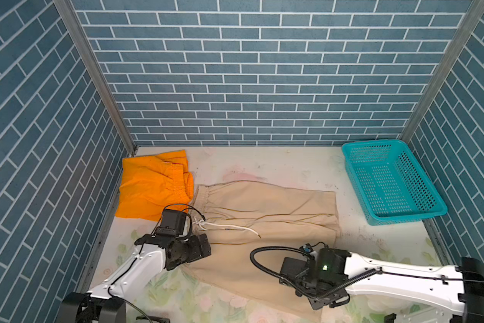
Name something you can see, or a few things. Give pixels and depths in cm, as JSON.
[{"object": "teal plastic basket", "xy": [390, 188], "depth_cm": 110.7}]
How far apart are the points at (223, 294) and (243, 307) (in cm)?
7.3
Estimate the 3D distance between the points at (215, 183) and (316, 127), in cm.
49.1
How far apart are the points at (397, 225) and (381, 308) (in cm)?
29.7
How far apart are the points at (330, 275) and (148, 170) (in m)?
0.809
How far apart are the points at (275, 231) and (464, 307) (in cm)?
58.0
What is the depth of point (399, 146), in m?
1.133
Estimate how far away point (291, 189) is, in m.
1.092
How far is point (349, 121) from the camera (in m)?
1.184
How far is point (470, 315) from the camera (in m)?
0.407
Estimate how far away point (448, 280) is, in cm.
44.4
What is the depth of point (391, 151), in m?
1.148
